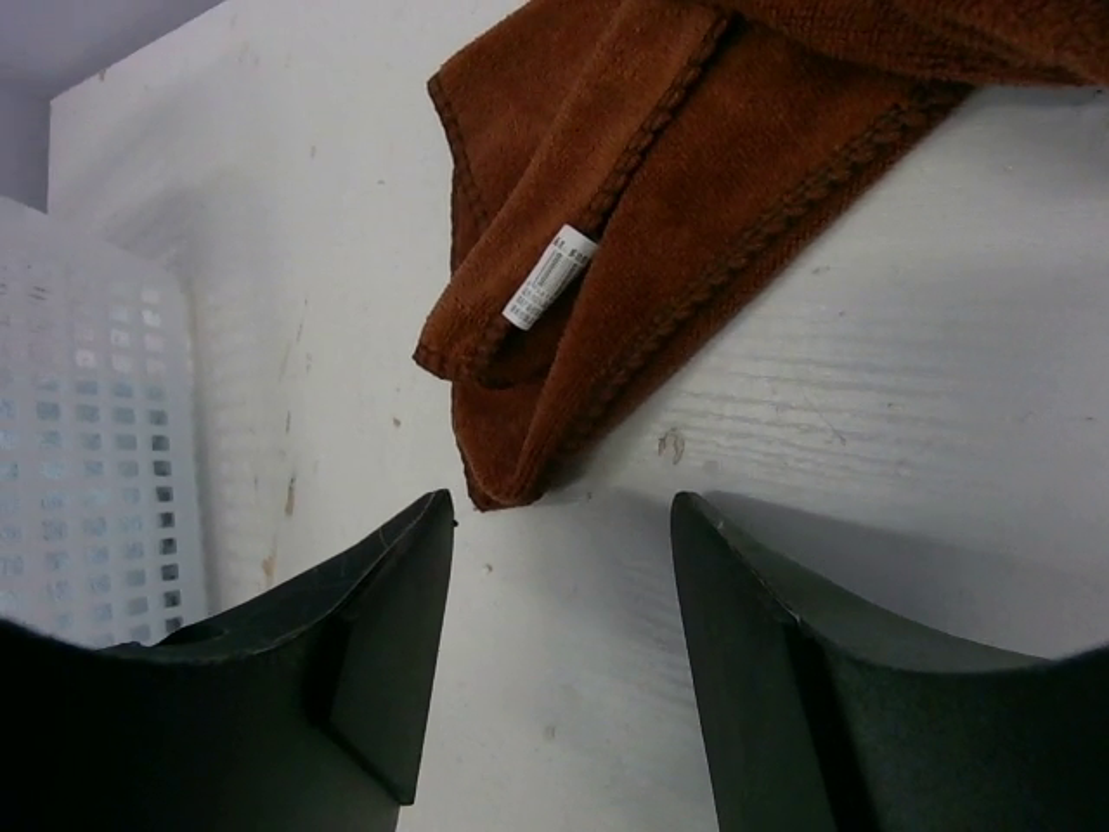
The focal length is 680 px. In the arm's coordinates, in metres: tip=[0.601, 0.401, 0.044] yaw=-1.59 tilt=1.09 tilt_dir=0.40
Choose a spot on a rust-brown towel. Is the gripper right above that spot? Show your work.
Rust-brown towel: at (683, 130)
Spot straight below the gripper: (609, 506)
Offset right in the picture ≈ 0.033 m
Offset up in the picture ≈ 0.075 m
Picture right, in the arm's axes = (cos(yaw), sin(yaw)) = (cos(-1.59), sin(-1.59)) = (-0.019, -1.000)
Picture up, in the arm's axes = (-sin(yaw), cos(yaw)) = (1.000, -0.019)
Move = offset right · picture right + offset up · picture up = 0.033 · (-0.019, -1.000) + 0.075 · (1.000, -0.019) = (0.074, -0.034) m
Goal = tip + move = (0.601, 0.401) + (0.074, -0.034) = (0.675, 0.367) m
Distance to move = √(0.074² + (-0.034)²) = 0.081 m
Lined up (within 0.02 m)? 0.081 ≥ 0.02, so no
